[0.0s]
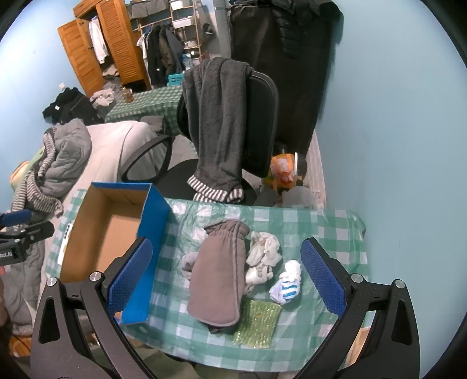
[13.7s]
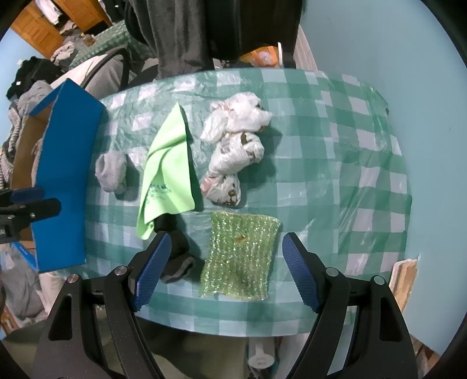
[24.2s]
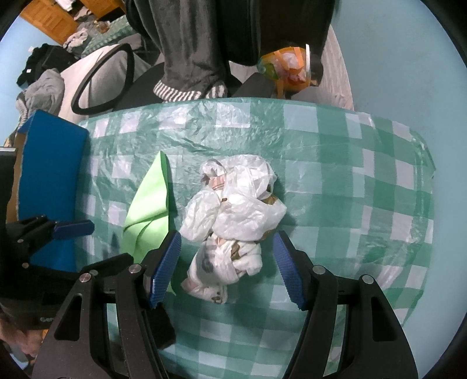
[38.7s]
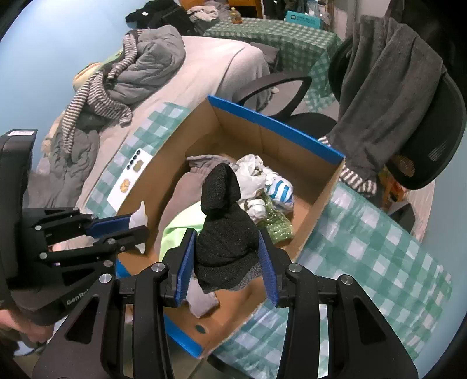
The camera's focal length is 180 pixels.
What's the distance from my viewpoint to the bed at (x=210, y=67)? Approx. 0.83 meters
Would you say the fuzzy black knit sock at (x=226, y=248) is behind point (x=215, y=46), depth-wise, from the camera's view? No
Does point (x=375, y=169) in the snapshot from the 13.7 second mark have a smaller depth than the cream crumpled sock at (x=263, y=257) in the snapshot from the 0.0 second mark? Yes
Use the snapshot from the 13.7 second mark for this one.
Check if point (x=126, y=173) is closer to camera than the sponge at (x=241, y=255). No
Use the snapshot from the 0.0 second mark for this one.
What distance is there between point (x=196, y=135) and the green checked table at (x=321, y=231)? Approx. 0.58 meters
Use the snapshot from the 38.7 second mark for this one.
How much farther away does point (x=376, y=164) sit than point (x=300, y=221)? Approx. 0.13 meters
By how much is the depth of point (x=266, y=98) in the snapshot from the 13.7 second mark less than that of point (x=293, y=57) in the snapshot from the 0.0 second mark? 0.38 meters
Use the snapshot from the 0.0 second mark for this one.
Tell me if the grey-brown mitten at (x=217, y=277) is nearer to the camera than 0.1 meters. No
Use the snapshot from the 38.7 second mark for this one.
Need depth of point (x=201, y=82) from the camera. Approx. 0.81 meters
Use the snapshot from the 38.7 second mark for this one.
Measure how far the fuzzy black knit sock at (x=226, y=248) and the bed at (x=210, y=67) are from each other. Approx. 1.02 meters
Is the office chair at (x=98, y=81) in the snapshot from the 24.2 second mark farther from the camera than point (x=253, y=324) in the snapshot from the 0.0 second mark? Yes
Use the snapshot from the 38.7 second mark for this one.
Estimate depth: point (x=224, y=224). Approx. 0.11 meters
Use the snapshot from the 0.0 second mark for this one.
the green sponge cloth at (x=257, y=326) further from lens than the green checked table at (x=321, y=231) No
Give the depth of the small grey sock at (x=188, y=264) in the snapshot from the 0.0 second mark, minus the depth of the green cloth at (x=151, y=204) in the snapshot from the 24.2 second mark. 0.16 meters
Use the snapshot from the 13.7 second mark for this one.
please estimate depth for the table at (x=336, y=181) Approx. 0.19 meters
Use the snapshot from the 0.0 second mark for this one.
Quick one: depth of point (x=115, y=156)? Approx. 1.02 meters
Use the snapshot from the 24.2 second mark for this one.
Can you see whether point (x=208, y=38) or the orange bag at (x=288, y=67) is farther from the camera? The orange bag at (x=288, y=67)
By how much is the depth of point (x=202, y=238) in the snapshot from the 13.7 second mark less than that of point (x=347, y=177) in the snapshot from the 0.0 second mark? 0.31 meters
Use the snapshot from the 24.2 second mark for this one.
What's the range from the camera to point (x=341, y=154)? Approx. 0.15 meters
